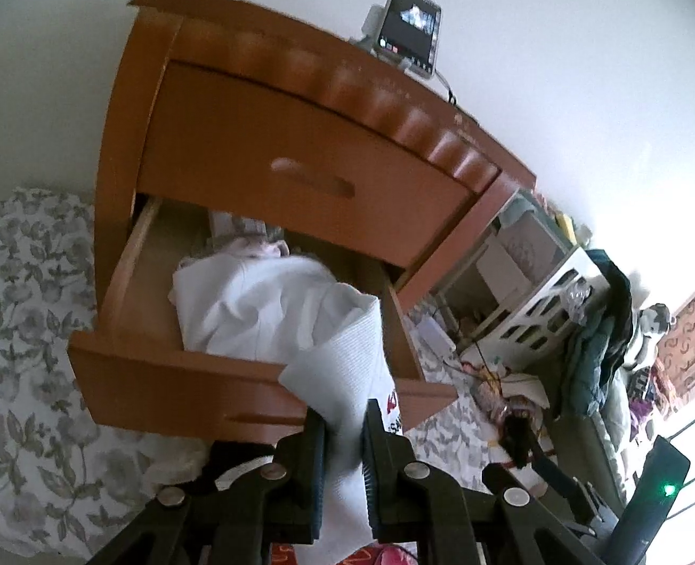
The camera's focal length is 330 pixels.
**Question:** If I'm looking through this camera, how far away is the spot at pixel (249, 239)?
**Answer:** ~37.8 cm

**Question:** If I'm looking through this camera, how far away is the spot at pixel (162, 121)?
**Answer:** ~25.4 cm

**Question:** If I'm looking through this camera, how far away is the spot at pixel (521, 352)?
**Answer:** ~96.4 cm

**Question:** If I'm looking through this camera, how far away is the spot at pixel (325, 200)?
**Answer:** ~36.5 cm

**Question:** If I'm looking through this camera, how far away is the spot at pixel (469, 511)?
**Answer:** ~6.0 cm

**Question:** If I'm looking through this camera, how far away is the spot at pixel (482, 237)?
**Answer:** ~95.0 cm

